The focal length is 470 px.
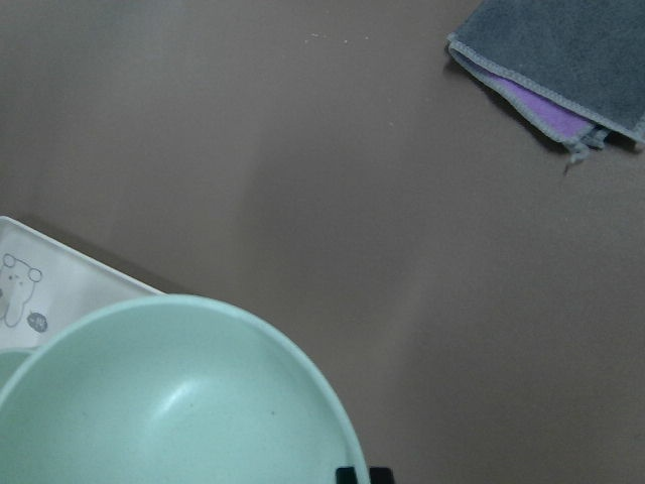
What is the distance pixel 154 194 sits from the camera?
1.326ft

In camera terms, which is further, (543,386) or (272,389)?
(543,386)

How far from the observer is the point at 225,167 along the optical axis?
0.381 m

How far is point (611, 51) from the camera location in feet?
0.918

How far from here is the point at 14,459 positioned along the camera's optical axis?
0.569 feet

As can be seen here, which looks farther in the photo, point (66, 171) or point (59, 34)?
point (59, 34)

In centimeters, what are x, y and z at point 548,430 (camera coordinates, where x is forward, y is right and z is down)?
(27.3, 13.2, 11.1)

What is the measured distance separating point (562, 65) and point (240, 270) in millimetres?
262

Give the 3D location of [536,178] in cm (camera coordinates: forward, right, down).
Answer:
(29.4, 13.4, -3.9)

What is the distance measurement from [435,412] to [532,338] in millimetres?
76

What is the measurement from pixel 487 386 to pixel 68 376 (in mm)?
230

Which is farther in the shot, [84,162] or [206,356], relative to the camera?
[84,162]

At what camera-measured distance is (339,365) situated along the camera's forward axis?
0.324 m

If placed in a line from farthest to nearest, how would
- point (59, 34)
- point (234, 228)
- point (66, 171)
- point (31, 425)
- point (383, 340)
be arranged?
1. point (59, 34)
2. point (66, 171)
3. point (234, 228)
4. point (383, 340)
5. point (31, 425)

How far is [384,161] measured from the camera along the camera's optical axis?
332 mm

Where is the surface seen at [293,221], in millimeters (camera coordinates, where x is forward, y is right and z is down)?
(352, -23, -14)

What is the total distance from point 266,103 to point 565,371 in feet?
0.933

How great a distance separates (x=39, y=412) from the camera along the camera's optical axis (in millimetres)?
181

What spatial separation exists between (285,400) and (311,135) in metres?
0.222

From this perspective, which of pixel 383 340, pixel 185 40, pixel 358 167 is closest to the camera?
pixel 383 340

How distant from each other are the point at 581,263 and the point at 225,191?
0.260 metres

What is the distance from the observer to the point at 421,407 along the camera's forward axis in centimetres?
30.1

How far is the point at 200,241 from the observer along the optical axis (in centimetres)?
38.0
